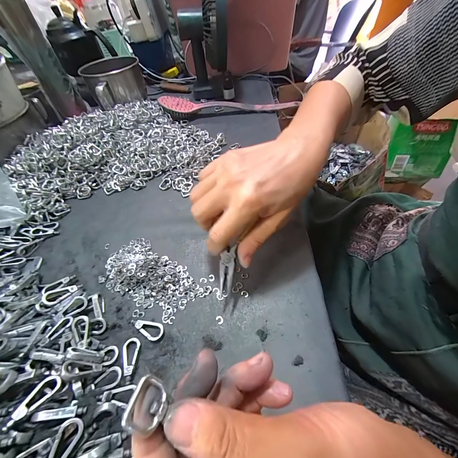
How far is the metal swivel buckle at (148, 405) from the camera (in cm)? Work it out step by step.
Opposite edges: (156, 377), (131, 434)
Real size ~ 2.9 cm
Size in the image = sqrt((156 - 131)**2 + (434 - 377)**2) = 62 px
Focal length ~ 210 px
Distance = focal length * real size / size in the image = 210 * 2.9 / 62 = 9.8 cm
